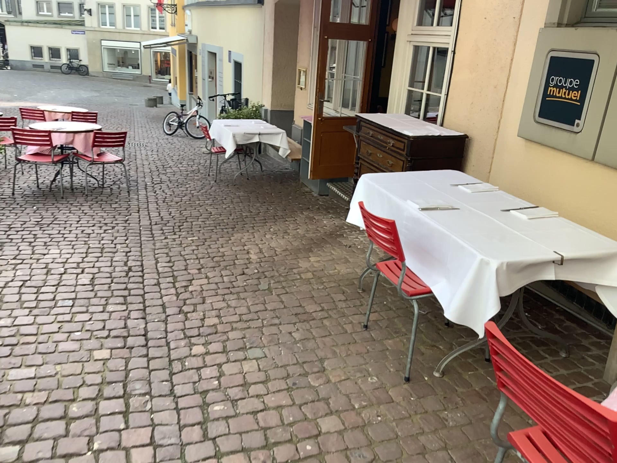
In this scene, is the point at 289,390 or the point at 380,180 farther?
the point at 380,180

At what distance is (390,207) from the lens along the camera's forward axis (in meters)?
2.87

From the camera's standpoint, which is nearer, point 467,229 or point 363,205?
point 467,229

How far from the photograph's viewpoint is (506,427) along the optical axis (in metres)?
2.21

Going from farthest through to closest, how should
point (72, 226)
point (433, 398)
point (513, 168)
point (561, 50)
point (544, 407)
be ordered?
point (72, 226) → point (513, 168) → point (561, 50) → point (433, 398) → point (544, 407)

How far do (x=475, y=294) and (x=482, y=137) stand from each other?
89.1 inches

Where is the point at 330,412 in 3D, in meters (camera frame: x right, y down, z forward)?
(0.11, 0.76, 2.16)

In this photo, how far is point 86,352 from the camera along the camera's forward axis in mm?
2578

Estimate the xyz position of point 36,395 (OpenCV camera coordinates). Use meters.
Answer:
(-1.14, 0.70, 2.21)

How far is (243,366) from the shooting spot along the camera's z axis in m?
2.50

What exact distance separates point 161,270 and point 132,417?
172cm

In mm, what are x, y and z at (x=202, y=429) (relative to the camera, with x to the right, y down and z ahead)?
(-403, 787, 2059)

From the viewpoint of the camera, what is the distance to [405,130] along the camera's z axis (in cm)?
424

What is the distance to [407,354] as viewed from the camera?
8.46 feet

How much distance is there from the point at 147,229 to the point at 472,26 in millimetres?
3249

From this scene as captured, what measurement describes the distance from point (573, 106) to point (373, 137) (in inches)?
70.9

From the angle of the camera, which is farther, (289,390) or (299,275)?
(299,275)

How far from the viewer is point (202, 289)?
11.2ft

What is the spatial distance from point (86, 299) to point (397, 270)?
75.6 inches

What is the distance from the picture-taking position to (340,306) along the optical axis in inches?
125

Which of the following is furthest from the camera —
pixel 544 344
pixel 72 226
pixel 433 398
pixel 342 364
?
pixel 72 226

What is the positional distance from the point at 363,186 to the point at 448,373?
1.32 meters

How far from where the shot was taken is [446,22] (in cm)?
453
